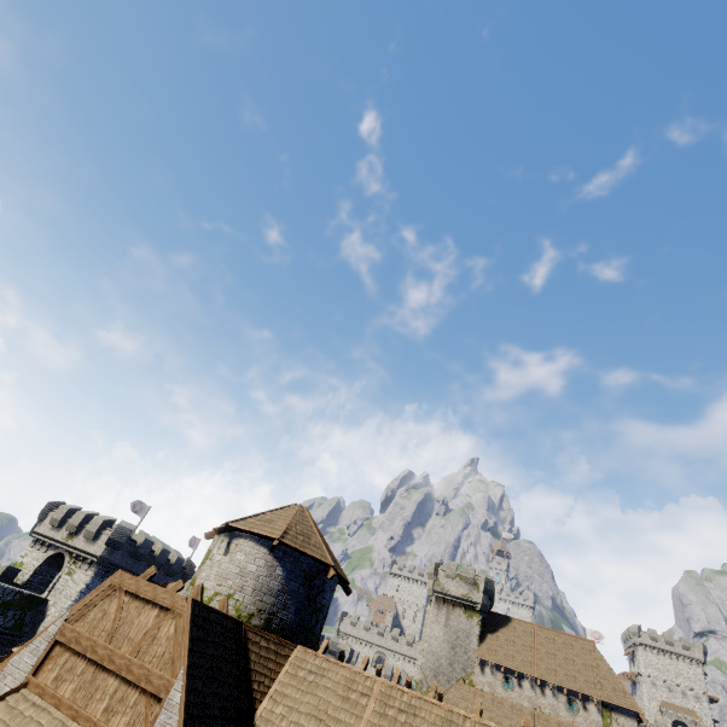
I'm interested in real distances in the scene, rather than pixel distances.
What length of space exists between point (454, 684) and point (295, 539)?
135 feet

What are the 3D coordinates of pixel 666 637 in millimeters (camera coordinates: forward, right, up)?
(74690, 58450, -53607)

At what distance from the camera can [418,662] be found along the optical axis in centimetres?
4500

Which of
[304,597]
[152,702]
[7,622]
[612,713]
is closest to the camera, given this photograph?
[152,702]

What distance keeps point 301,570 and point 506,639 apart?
43.1m

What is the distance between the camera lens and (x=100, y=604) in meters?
11.2

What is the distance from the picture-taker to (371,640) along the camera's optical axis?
76.5 m

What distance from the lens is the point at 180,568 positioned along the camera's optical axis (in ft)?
128

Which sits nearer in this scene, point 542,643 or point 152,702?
point 152,702

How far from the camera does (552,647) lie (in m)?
43.4

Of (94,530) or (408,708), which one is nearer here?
(408,708)

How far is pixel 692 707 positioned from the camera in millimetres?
68276

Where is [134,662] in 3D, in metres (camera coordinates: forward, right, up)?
(9.79, -5.90, -7.78)

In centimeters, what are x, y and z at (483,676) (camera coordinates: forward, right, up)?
(4183, 1306, -3455)

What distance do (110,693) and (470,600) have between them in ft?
153

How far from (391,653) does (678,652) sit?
5410 cm

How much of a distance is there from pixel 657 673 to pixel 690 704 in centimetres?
542

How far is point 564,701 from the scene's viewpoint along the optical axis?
39001 millimetres

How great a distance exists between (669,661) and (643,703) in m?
9.21

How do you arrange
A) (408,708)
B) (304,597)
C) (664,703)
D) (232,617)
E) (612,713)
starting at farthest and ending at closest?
1. (664,703)
2. (612,713)
3. (304,597)
4. (232,617)
5. (408,708)

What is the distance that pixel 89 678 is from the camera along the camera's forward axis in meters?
9.90

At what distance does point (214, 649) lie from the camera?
424 inches
